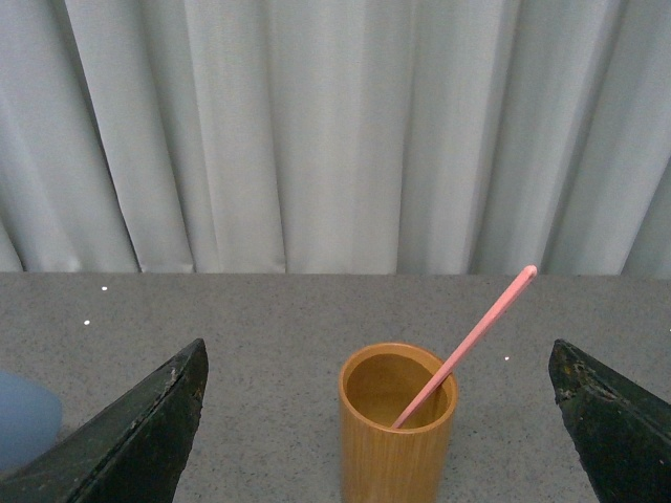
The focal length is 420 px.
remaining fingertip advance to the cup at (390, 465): 0.087 metres
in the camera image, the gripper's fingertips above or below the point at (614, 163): below
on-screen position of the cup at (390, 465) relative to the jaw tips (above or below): below
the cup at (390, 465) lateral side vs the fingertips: right
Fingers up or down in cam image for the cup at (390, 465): down
